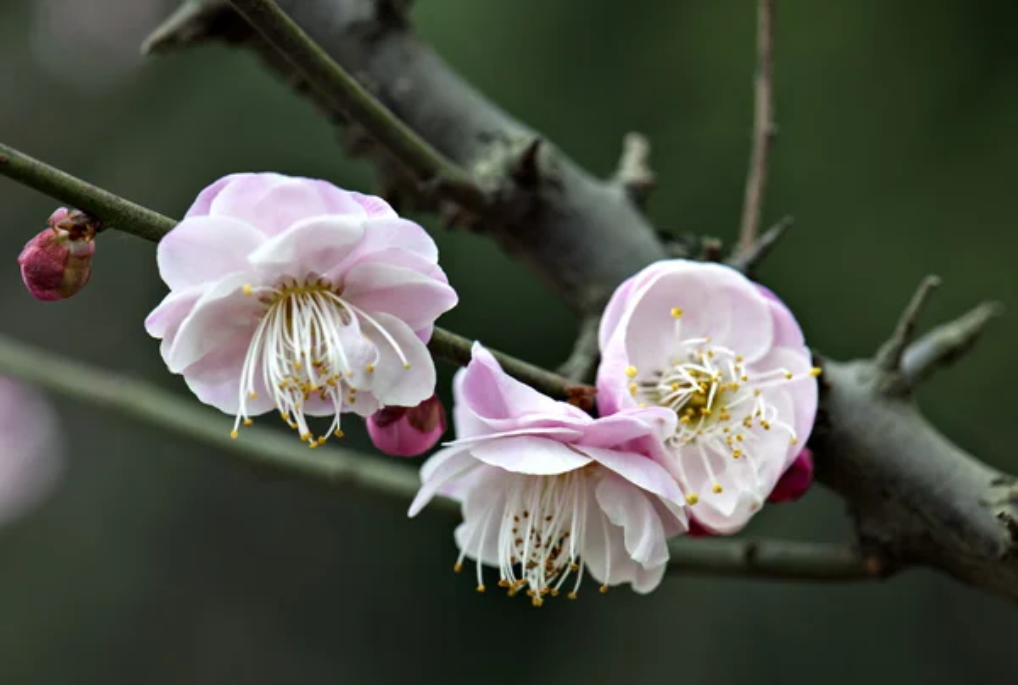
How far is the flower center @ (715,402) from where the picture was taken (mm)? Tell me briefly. Looks like 158 millimetres.
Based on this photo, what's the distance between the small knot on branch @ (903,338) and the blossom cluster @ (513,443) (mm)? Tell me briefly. Approximately 53 millimetres.
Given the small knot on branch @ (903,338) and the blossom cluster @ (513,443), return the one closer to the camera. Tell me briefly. The blossom cluster, it seems.
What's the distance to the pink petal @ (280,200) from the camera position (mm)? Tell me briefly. Estimated at 133 millimetres.
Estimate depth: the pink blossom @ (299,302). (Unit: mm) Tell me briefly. 141 millimetres from the camera.
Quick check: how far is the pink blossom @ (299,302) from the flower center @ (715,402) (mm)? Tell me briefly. About 42 millimetres apart.
